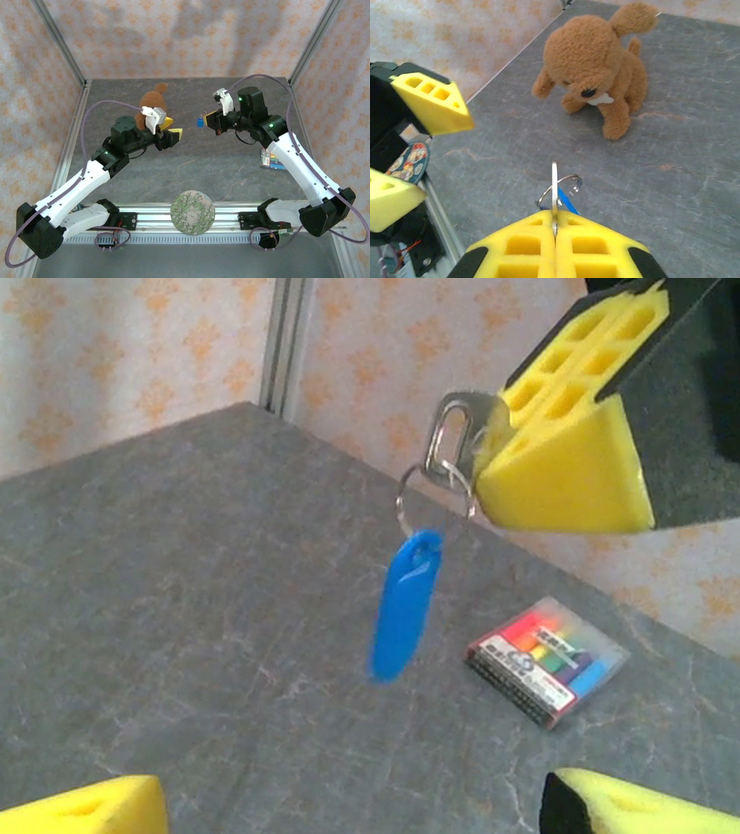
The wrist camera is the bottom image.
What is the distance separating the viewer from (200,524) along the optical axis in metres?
0.629

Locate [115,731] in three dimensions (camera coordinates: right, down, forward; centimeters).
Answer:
(-17.3, 11.9, 41.9)

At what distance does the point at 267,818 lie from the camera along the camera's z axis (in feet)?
1.306

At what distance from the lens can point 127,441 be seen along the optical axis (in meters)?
0.722

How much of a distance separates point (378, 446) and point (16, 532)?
0.471 metres

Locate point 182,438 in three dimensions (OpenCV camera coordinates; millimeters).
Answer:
(-226, -141, 755)

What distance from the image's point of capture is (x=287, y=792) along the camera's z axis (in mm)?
416

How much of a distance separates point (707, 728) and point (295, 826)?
390 mm

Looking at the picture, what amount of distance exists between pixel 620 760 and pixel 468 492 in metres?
0.435

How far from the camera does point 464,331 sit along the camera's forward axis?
0.743 meters

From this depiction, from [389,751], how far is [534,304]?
1.633ft

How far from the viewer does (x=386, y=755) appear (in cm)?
46.1

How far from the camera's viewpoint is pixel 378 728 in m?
0.478

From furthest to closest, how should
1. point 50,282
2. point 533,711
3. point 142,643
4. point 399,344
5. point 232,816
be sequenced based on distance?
point 399,344 > point 50,282 > point 533,711 > point 142,643 > point 232,816

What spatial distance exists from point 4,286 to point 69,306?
0.223ft

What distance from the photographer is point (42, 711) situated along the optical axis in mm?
417

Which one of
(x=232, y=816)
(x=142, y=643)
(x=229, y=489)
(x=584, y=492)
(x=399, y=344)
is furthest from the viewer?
(x=399, y=344)

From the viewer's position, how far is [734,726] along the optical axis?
1.901ft

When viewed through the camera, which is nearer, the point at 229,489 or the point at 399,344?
the point at 229,489

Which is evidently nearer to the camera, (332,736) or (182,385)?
(332,736)

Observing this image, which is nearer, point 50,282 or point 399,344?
point 50,282

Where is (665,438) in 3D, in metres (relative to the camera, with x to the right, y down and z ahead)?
(0.067, -0.027, 0.146)

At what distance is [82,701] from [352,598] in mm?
253
